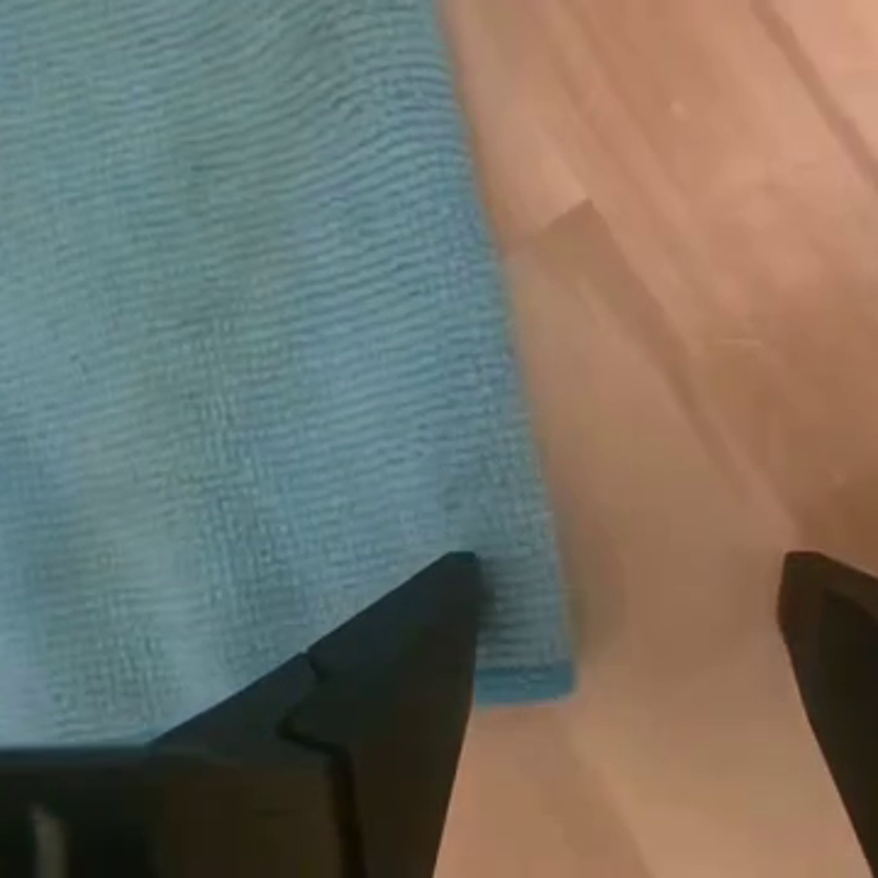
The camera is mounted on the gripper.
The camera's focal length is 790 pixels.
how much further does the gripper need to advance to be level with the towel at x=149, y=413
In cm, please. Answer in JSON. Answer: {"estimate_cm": 2.0}
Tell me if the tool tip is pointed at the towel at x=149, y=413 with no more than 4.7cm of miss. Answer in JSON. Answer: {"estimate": false}
